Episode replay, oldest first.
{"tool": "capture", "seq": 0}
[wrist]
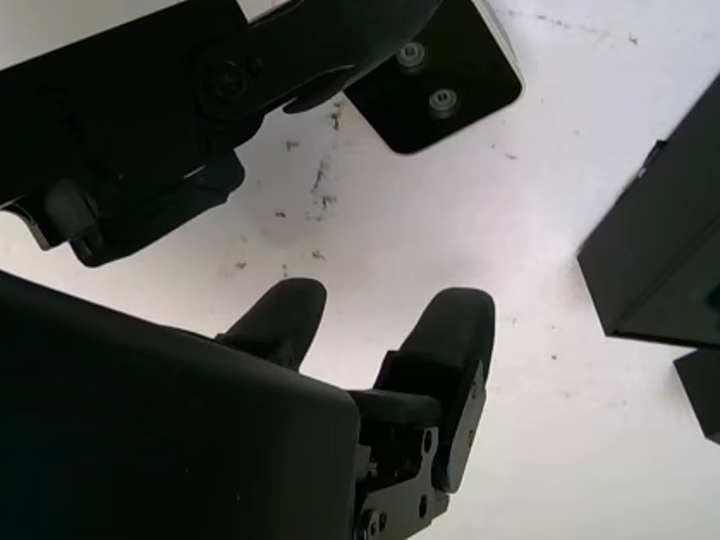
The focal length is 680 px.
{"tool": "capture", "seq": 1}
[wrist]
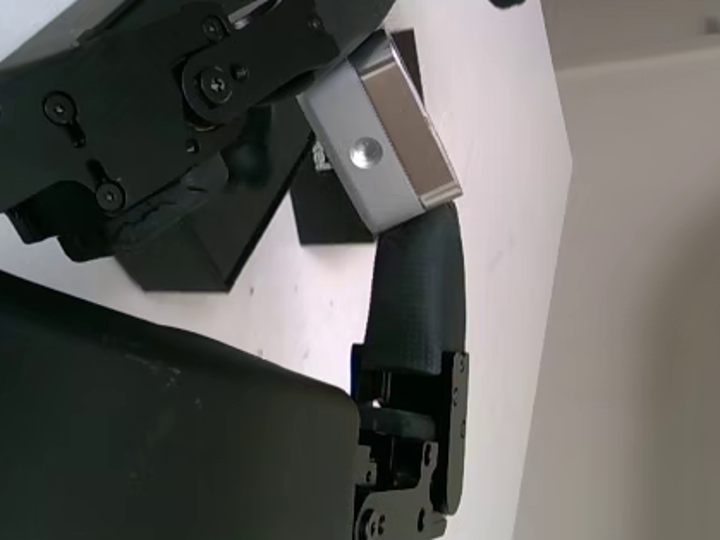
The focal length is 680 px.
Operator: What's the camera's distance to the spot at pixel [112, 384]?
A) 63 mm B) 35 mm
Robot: A)
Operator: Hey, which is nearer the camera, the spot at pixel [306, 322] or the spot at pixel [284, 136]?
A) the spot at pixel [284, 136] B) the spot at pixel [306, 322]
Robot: A)
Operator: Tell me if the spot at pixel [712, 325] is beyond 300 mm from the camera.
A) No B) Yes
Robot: B)
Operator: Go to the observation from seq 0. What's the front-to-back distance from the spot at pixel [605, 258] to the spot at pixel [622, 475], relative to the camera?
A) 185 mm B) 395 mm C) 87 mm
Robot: A)
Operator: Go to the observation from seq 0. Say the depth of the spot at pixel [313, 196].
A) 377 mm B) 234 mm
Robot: B)
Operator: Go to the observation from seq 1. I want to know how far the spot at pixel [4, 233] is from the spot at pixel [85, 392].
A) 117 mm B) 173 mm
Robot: A)
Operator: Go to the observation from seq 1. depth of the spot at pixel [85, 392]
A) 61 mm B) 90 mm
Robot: A)
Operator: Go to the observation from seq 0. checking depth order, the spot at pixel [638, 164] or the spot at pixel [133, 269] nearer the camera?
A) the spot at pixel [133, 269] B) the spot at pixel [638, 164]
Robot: B)
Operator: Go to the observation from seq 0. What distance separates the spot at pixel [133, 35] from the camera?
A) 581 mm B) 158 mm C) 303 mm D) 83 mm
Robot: D)
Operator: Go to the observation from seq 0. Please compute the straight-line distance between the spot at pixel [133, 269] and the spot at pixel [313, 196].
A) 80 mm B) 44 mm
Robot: A)
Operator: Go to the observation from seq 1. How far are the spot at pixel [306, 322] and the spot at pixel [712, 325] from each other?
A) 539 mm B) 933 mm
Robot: A)
